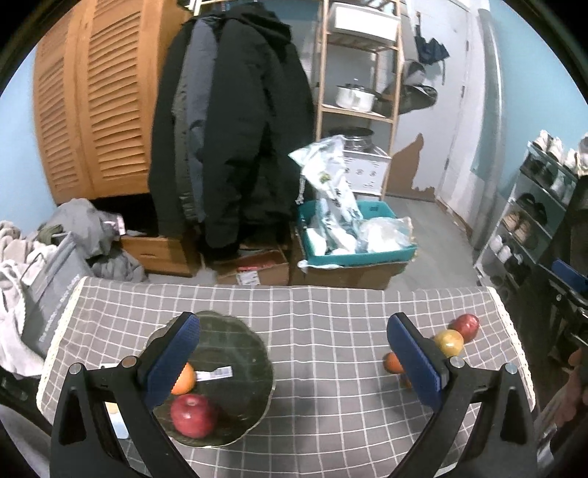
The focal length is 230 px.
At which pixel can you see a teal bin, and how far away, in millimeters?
(353, 250), 658 millimeters

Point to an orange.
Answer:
(184,379)

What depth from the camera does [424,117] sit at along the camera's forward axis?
128.3cm

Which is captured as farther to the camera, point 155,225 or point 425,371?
point 155,225

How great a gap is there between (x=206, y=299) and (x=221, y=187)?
0.280 metres

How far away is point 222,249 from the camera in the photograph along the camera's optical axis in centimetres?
90.7

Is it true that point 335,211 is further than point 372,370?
Yes

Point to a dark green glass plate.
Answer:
(234, 352)

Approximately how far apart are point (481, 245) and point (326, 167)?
1408mm

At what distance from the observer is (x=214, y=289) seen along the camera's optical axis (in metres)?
0.451

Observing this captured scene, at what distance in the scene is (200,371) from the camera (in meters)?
0.331

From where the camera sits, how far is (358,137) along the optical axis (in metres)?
0.811

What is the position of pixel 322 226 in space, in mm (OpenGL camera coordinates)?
(90, 66, -667)

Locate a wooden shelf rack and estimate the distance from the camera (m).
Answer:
(357, 113), 0.679 m

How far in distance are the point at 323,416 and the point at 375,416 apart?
0.301 feet

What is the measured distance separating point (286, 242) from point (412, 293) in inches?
22.95

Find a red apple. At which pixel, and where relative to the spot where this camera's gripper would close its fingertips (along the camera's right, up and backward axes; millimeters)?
(192, 415), offset (-139, -197, -95)

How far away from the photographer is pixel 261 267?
2.789 feet

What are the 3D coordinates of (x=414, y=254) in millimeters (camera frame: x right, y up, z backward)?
(393, -20, -651)

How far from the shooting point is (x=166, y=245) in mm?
806

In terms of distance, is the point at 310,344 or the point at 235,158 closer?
the point at 310,344

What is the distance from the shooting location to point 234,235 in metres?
0.664
